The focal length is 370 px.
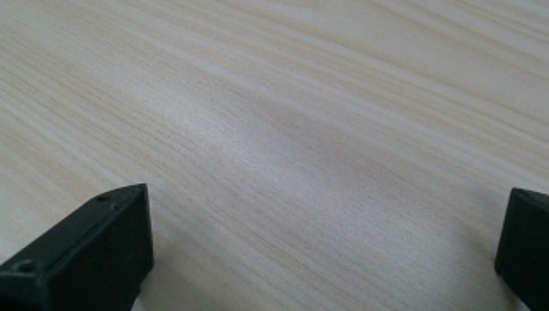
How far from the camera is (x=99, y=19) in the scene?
0.147m

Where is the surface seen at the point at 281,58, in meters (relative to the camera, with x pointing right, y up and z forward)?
(0.003, 0.034, 0.134)

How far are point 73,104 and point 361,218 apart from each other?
0.101 m

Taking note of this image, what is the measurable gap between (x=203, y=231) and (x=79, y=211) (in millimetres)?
38

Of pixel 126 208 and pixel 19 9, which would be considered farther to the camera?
pixel 19 9

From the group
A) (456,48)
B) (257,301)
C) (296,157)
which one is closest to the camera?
(257,301)

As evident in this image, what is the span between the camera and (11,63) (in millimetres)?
137

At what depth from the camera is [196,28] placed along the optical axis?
0.143 m

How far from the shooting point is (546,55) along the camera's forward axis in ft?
0.428

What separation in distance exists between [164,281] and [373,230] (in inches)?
2.28

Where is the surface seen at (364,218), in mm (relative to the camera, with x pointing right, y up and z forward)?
(25, -18, 103)

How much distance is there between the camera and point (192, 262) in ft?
0.324

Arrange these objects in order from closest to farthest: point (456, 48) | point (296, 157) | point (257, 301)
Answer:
point (257, 301) < point (296, 157) < point (456, 48)

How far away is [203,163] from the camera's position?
0.372ft

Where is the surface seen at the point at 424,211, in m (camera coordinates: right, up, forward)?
(0.043, -0.016, 0.103)

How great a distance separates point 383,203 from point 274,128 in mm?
41

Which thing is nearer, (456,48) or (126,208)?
(126,208)

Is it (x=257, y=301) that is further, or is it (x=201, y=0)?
(x=201, y=0)

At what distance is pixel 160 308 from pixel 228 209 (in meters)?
0.031

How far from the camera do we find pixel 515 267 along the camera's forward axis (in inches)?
3.11

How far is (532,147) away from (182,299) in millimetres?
113

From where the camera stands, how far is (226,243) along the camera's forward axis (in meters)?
0.101

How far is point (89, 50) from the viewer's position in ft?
0.455
